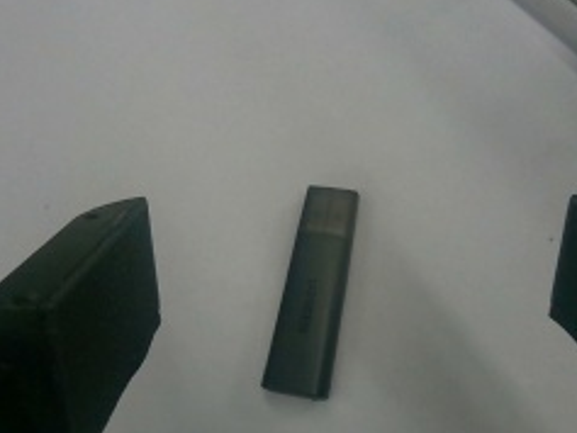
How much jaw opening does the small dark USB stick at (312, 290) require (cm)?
1.6 cm
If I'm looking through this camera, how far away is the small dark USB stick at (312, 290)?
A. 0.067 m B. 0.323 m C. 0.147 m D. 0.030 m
C
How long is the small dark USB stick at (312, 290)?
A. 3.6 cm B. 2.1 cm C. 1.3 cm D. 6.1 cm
D
